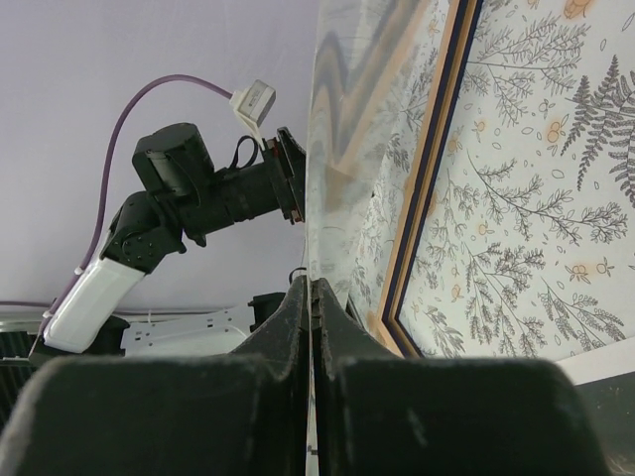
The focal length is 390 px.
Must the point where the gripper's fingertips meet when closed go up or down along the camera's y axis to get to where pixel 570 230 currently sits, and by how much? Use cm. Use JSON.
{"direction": "up", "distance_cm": 2.3}

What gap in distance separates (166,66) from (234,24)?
0.14 m

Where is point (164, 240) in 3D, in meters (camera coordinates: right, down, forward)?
(-0.169, 0.001, 0.432)

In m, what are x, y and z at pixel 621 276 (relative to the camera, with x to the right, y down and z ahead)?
(0.174, 0.021, 0.218)

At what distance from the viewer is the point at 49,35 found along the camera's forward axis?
1.986 feet

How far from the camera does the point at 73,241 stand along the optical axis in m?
0.79

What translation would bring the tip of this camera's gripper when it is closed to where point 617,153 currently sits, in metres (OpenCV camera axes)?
(0.176, -0.067, 0.072)

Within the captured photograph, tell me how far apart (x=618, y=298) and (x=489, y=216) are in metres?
0.12

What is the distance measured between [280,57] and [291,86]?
0.05 m

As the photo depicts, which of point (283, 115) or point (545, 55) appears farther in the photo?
point (283, 115)

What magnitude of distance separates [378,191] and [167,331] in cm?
36.1

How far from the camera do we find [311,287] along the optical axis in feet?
0.43

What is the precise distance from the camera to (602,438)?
0.22m

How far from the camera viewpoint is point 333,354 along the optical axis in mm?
77

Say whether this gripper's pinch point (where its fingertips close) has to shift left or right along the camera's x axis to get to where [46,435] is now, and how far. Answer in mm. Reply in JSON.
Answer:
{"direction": "left", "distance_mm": 19}

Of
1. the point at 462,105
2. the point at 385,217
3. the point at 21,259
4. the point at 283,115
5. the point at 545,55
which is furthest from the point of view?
the point at 21,259

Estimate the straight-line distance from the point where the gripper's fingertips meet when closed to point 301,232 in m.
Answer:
0.76

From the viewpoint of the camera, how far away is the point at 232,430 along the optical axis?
31 mm

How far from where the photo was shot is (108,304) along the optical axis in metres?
0.47

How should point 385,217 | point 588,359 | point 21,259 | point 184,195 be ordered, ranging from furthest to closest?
point 21,259, point 385,217, point 184,195, point 588,359

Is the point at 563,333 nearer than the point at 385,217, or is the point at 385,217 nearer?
the point at 563,333

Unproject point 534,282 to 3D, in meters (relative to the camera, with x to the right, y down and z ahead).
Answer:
(0.157, 0.031, 0.277)

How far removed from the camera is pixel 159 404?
0.03 meters

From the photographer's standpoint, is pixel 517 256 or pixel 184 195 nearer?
pixel 517 256

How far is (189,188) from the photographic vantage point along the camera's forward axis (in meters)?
0.41

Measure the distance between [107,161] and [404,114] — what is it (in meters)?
0.55

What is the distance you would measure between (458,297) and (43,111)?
0.72 metres
